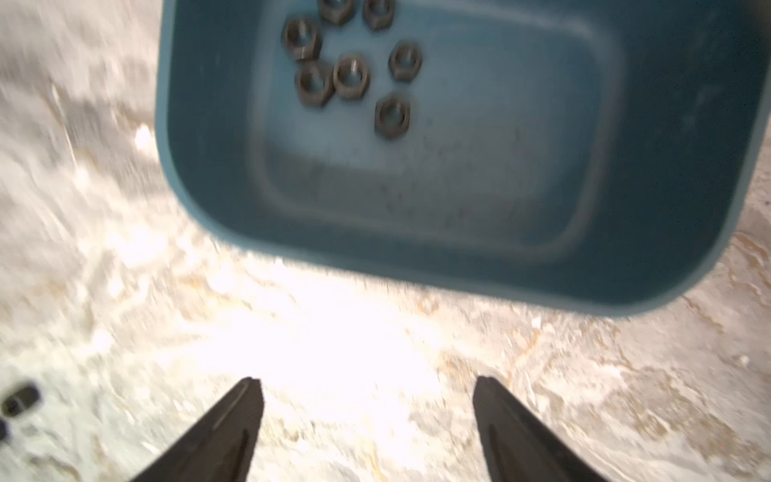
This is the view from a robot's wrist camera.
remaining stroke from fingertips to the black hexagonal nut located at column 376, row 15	5.6in
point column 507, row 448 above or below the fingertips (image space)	below
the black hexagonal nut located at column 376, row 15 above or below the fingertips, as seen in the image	above
